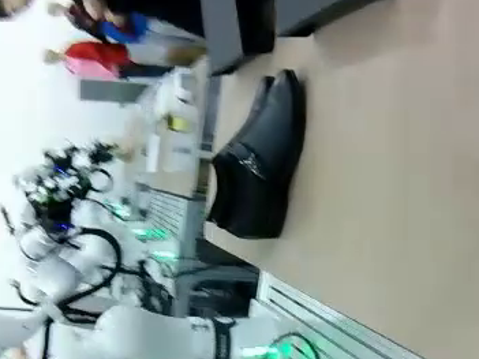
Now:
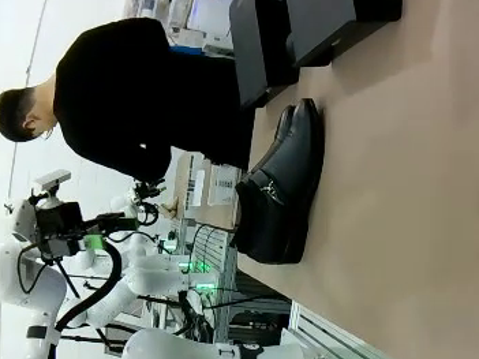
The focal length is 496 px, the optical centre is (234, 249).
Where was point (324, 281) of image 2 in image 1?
[303, 257]
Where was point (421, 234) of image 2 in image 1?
[420, 216]
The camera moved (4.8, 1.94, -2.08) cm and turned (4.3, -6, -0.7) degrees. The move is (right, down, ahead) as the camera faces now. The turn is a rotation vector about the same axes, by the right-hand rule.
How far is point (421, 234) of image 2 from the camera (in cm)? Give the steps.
Same point in image 1: (420, 216)
Lens distortion: too large to triangulate
Depth ≈ 46.6 cm
